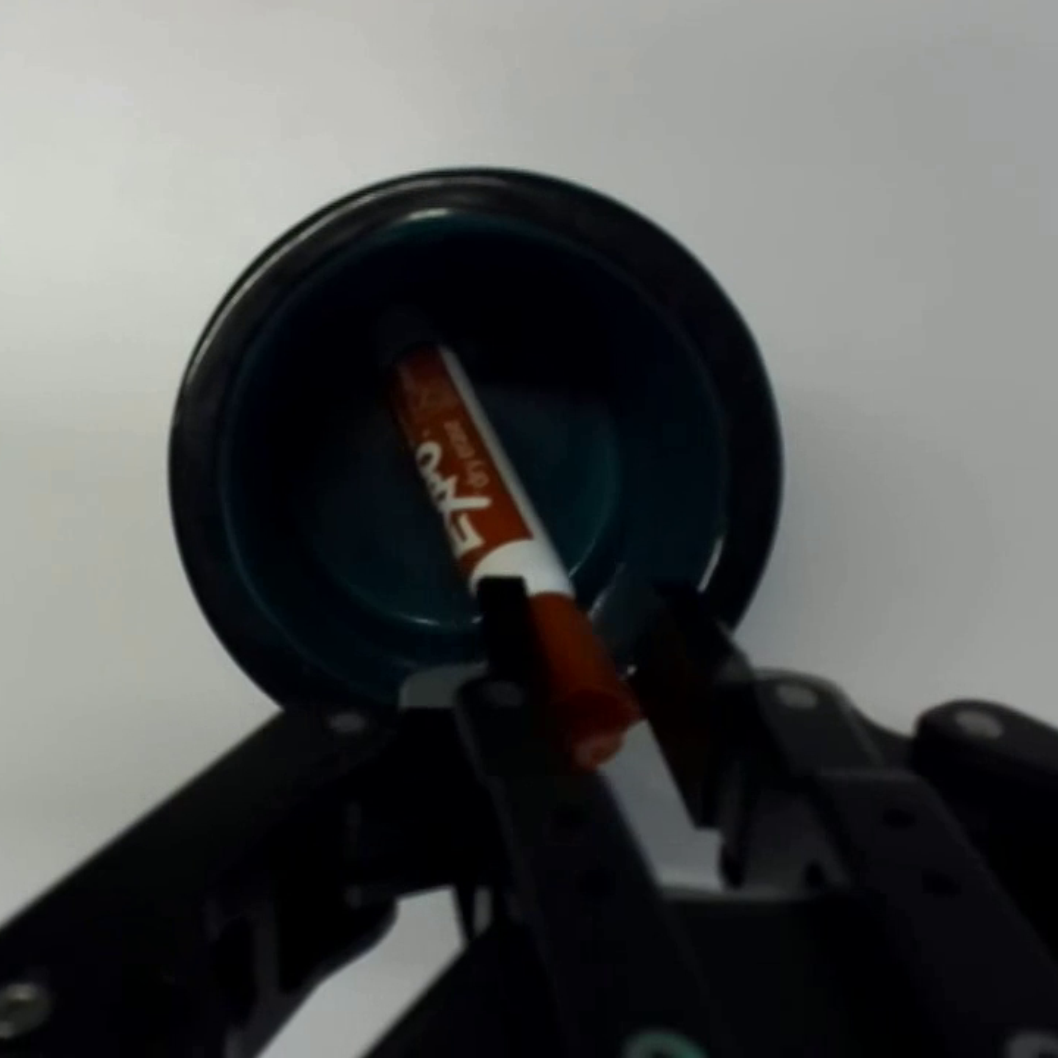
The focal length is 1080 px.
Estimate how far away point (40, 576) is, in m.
0.272
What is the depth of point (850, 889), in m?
0.090
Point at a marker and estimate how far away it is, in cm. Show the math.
Position in the image: (494, 538)
Edges: (456, 561), (538, 519)
Size in the image = sqrt((538 - 456)**2 + (561 - 519)**2) = 92 px
Actual size ~ 1.7 cm
Depth = focal length * actual size / size in the image = 1080 * 1.7 / 92 = 20.0 cm
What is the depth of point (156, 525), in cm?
27.0
